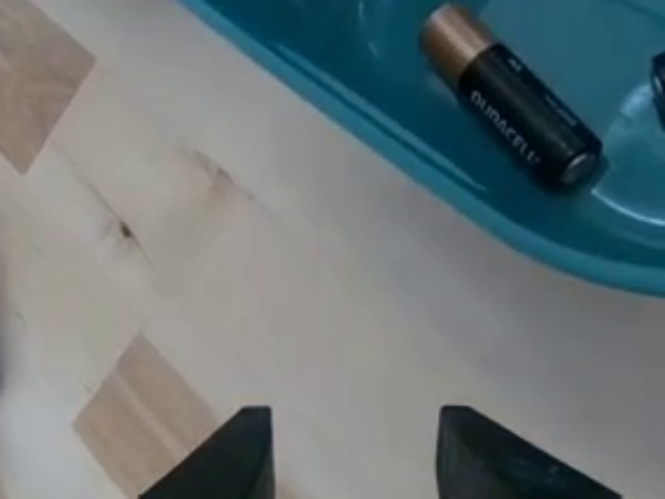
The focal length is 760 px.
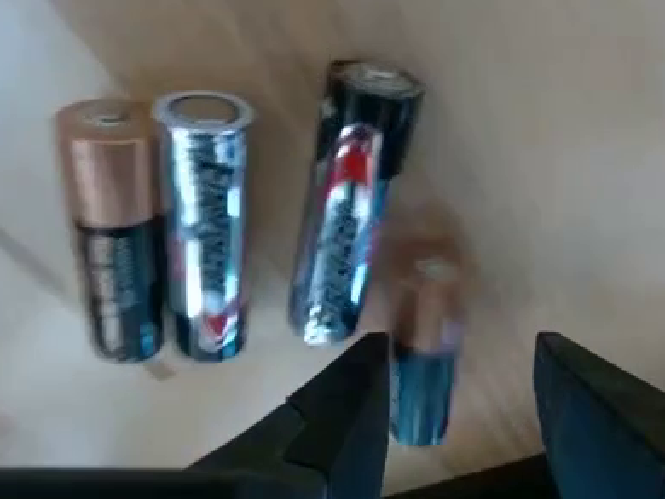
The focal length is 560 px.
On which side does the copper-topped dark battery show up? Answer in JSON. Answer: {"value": "left"}
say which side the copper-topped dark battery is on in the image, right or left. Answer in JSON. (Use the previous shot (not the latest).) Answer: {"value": "right"}
